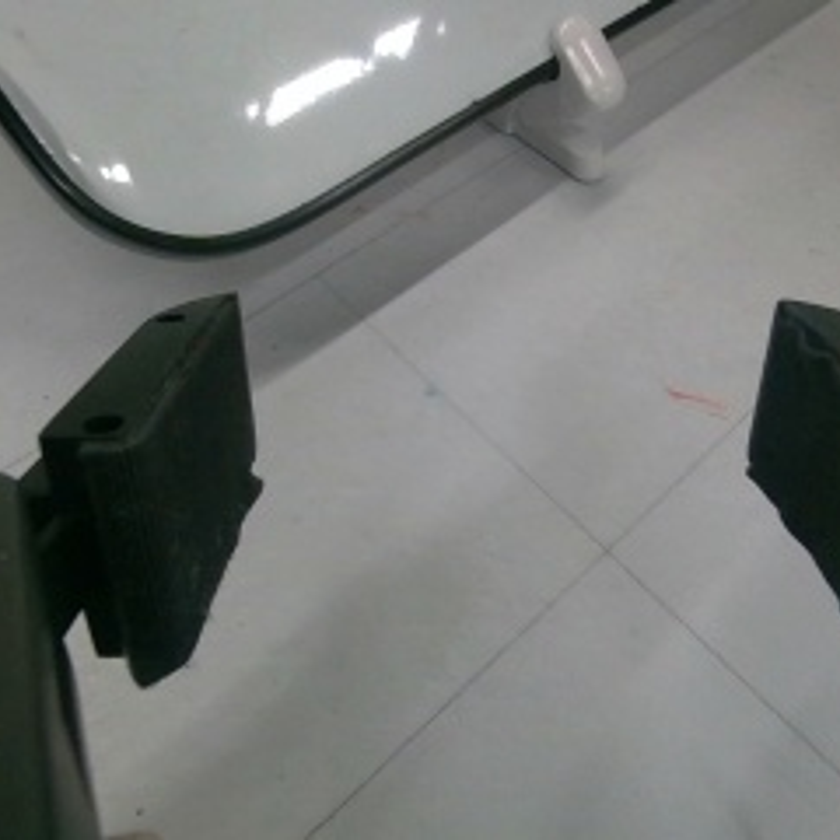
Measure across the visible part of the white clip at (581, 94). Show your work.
True size ≈ 3.2 cm
Opposite edges: (545, 156), (610, 48)
Size in pixels = √((610 − 545)² + (156 − 48)²) = 126 px
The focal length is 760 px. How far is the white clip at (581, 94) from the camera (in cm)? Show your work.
Distance from the camera = focal length × true size ÷ size in pixels = 760 × 3.2 ÷ 126 = 19.3 cm
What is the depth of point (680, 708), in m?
0.13
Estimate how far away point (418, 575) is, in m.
0.14
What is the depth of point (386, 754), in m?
0.13
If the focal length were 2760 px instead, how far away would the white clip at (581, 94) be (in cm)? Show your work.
Distance from the camera = focal length × true size ÷ size in pixels = 2760 × 3.2 ÷ 126 = 70.1 cm
